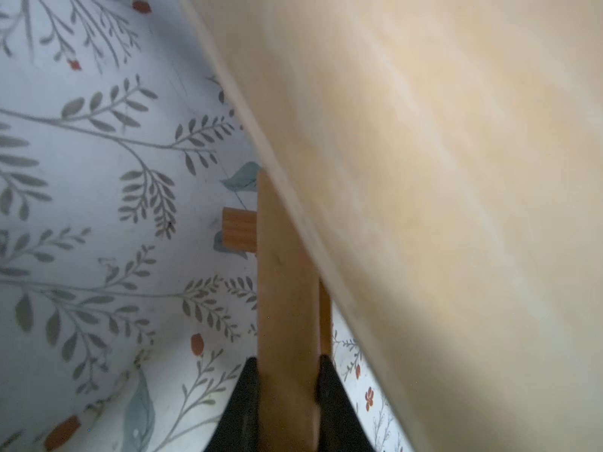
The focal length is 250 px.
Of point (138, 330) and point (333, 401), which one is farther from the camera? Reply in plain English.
That would be point (138, 330).
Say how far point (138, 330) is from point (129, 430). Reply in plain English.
Close to 1.4 inches.
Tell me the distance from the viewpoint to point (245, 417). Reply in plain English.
About 2.6 inches.
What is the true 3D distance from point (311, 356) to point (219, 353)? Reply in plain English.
About 2.7 inches.
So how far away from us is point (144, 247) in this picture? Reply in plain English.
4.1 inches.
